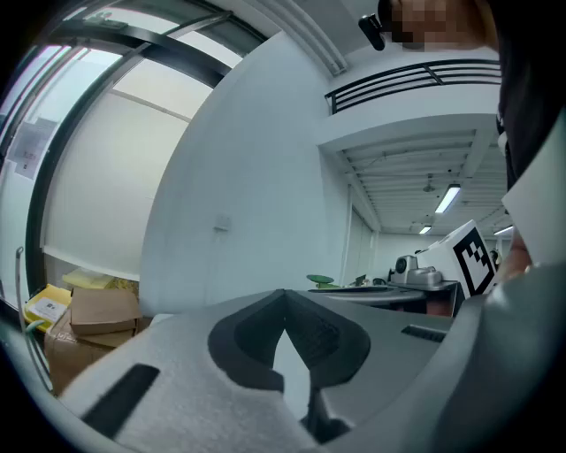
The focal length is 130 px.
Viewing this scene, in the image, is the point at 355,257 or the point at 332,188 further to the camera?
the point at 355,257

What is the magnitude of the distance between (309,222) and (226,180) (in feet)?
2.920

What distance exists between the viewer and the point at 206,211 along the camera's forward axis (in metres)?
0.665

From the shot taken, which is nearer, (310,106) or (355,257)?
(310,106)

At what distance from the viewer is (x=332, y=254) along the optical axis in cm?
174.8

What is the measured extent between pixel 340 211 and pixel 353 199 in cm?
102.1

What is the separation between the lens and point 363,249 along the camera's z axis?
376.8 centimetres

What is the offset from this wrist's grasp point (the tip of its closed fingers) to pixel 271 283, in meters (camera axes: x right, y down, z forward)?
(-0.098, 0.406, 0.876)

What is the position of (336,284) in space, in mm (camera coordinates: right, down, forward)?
(842, 937, 1902)

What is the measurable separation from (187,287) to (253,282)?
42.4cm

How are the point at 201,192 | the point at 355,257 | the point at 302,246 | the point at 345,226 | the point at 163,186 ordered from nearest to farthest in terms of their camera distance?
the point at 163,186 < the point at 201,192 < the point at 302,246 < the point at 345,226 < the point at 355,257

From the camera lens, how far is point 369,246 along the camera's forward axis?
4396 millimetres

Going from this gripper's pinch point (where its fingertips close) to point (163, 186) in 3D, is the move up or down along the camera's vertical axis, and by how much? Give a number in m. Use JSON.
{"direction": "up", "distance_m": 0.233}

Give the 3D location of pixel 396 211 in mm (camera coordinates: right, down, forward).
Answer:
(3353, -375, 3223)

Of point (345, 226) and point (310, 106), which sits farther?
point (345, 226)

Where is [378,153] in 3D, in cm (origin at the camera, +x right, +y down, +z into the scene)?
(139.8, -104.4, 157.6)

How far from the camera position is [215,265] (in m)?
0.696

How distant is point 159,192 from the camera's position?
1.572ft

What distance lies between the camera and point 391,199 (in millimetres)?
2711

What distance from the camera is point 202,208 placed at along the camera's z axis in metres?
0.651

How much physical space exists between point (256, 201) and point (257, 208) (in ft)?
0.161

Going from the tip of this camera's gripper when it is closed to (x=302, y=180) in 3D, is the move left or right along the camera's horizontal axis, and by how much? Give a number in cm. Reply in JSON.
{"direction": "right", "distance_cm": 18.9}

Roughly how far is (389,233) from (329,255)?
4.814 metres

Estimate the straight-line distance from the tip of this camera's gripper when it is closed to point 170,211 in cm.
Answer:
69.4

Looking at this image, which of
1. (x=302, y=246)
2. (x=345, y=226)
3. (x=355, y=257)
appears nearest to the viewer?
(x=302, y=246)

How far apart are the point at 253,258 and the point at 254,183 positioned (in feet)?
1.684

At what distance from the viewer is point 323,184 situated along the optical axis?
1546 millimetres
